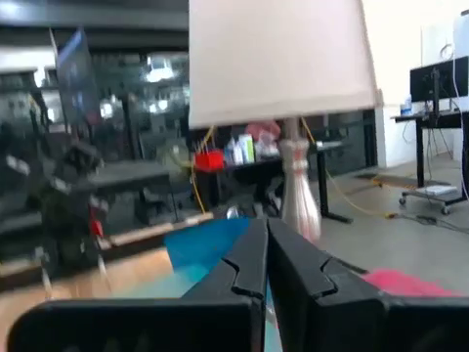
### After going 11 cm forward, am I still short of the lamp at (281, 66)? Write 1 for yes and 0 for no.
1

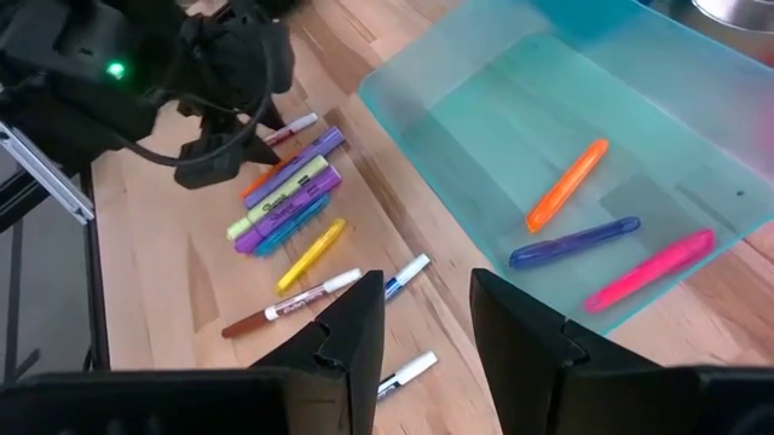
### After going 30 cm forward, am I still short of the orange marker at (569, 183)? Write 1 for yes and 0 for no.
0

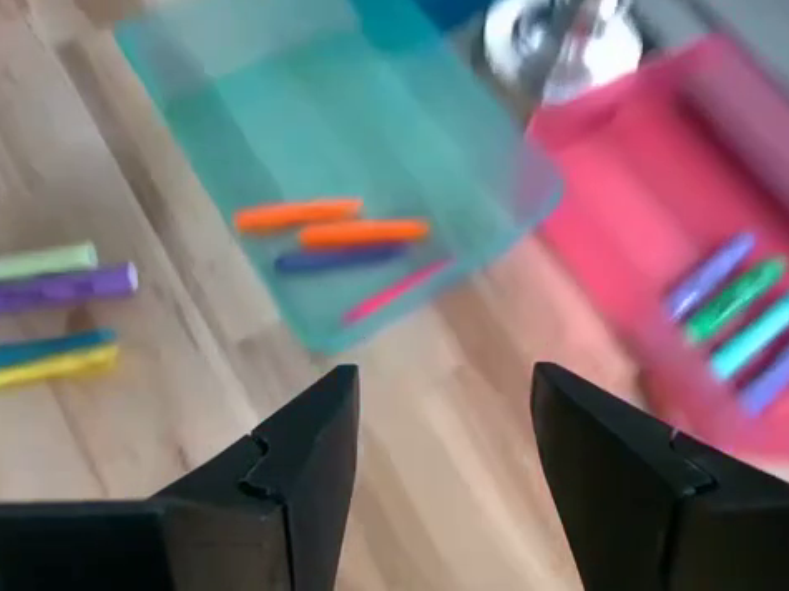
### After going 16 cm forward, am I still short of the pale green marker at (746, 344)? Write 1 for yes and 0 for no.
1

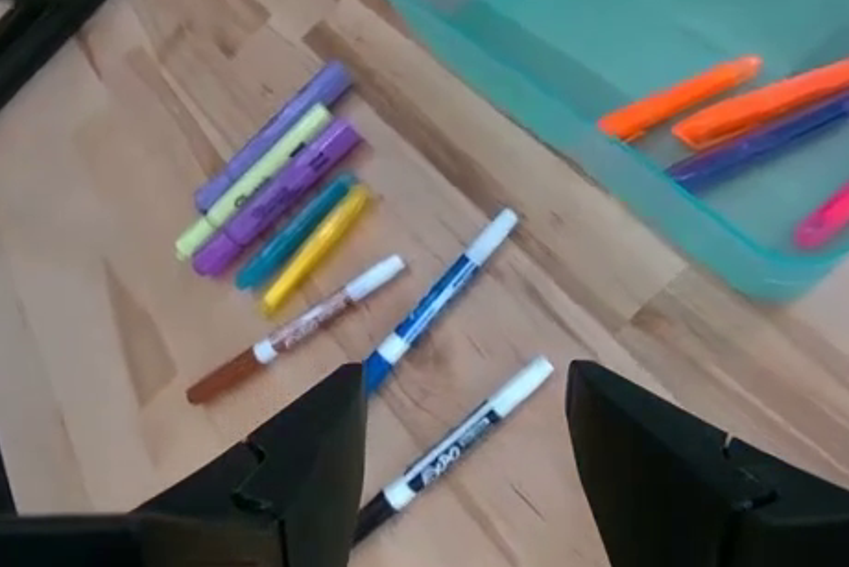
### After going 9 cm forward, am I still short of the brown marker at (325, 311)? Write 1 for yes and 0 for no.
1

